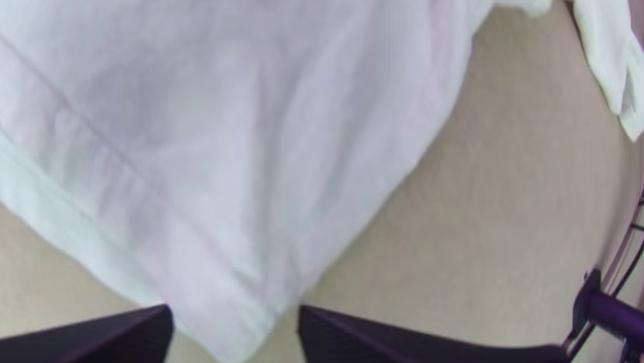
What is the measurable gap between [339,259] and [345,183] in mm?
29

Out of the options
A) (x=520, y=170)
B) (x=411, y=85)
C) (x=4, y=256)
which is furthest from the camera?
(x=520, y=170)

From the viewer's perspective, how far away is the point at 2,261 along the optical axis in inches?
3.28

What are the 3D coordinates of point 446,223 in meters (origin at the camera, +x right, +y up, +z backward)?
(0.056, -0.017, -0.150)

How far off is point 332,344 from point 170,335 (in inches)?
1.96

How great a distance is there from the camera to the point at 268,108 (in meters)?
0.114

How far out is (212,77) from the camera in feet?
0.347

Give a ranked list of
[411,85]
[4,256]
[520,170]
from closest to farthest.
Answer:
[4,256], [411,85], [520,170]

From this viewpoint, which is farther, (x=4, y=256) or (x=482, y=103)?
(x=482, y=103)

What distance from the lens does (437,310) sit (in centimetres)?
15.7

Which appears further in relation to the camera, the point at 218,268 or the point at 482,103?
the point at 482,103

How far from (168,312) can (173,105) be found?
2.50 inches

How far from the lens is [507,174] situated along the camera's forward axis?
0.535ft

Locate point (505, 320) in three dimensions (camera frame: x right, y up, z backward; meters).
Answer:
(0.115, -0.077, -0.183)

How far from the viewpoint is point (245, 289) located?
0.116 metres

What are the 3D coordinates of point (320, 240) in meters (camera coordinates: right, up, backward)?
(0.000, -0.021, -0.127)

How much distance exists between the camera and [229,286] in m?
0.114

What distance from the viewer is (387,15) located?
0.127 m

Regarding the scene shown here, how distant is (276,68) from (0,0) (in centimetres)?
10.2

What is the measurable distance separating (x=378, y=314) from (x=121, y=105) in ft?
0.416

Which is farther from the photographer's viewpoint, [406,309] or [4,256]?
[406,309]

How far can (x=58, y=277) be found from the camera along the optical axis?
93 mm

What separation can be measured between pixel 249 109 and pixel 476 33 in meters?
0.114
